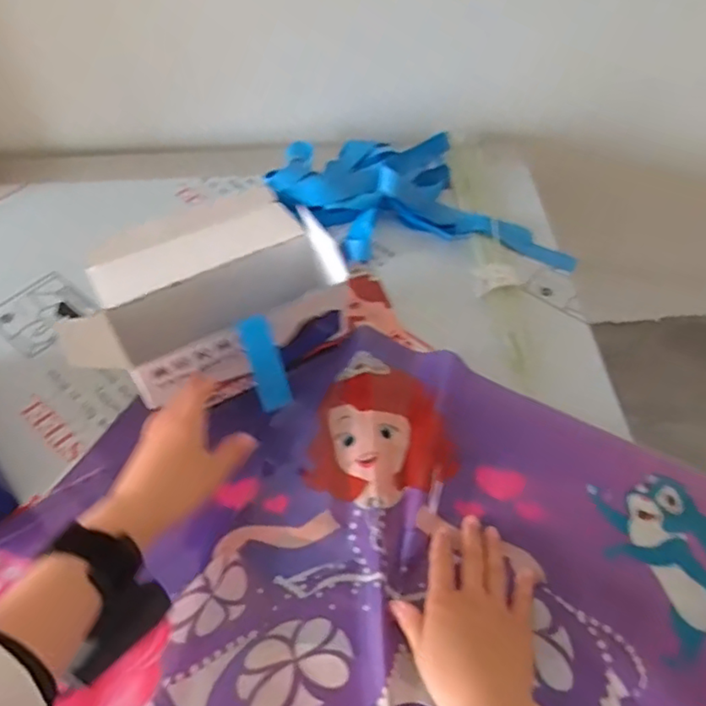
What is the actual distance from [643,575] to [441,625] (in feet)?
0.626

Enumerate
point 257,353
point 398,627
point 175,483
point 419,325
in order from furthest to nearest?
point 419,325 → point 257,353 → point 398,627 → point 175,483

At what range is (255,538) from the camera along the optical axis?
521mm

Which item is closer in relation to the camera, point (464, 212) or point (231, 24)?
point (464, 212)

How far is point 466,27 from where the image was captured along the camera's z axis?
1.181 metres

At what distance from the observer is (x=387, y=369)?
617 millimetres

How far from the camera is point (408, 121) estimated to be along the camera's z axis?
1.251 metres

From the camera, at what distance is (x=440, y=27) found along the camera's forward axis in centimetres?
117.9

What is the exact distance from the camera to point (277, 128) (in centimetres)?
116.3

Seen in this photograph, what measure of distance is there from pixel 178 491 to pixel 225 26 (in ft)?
2.956

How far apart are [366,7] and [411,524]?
99.1 cm

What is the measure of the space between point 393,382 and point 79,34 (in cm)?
76.9

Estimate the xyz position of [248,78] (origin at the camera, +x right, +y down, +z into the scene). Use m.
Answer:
(-0.190, -0.499, 1.104)

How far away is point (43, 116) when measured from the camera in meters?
0.931

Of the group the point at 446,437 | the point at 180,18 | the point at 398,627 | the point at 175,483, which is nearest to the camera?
the point at 175,483

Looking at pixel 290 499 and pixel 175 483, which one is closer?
pixel 175 483

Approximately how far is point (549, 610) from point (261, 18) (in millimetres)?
1041

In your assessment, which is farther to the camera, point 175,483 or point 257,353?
point 257,353

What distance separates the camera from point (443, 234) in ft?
2.449

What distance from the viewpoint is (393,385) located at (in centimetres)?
60.9

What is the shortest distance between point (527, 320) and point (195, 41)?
74.3 cm

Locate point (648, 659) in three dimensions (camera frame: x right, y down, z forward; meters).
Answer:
(0.225, 0.234, 0.463)

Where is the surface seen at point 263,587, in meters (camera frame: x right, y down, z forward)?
(-0.074, 0.193, 0.499)
